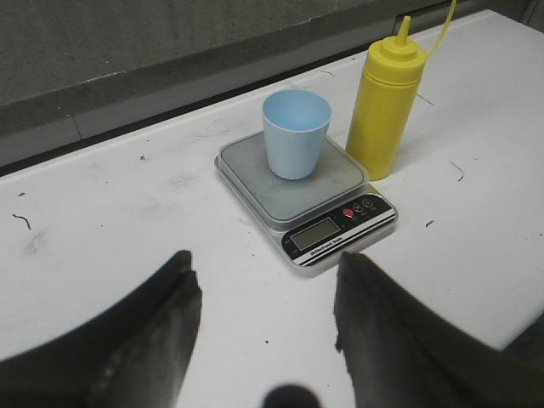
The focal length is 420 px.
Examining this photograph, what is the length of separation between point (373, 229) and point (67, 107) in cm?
39.9

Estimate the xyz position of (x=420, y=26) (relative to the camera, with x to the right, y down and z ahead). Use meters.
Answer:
(0.295, -0.317, 0.841)

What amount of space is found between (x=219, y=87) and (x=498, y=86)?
466 millimetres

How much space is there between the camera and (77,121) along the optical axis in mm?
547

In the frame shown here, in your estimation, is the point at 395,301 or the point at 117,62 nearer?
the point at 395,301

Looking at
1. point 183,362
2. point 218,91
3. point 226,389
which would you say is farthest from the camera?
point 218,91

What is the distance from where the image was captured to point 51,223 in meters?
0.48

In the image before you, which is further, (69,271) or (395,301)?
(69,271)

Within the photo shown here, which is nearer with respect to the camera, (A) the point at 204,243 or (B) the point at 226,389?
(B) the point at 226,389

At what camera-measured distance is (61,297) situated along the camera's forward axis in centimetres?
41.4

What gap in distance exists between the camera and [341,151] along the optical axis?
522 mm

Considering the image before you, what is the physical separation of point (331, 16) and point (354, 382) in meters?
0.66

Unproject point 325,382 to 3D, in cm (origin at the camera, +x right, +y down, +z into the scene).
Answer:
(4.5, 17.2, 36.4)

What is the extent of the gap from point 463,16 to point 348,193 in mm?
647

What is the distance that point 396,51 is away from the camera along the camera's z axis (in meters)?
0.42

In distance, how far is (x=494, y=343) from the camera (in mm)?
392

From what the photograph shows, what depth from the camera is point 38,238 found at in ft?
1.52

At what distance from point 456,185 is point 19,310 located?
51.3 cm

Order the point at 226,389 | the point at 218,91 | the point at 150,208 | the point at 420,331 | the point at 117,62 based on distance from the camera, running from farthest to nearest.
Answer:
the point at 218,91 → the point at 117,62 → the point at 150,208 → the point at 226,389 → the point at 420,331

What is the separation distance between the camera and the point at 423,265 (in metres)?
0.45

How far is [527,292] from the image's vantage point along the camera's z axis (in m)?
0.43

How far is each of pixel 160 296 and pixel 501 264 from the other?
459 millimetres

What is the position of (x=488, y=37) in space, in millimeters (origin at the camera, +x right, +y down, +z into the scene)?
(425, -291, 830)
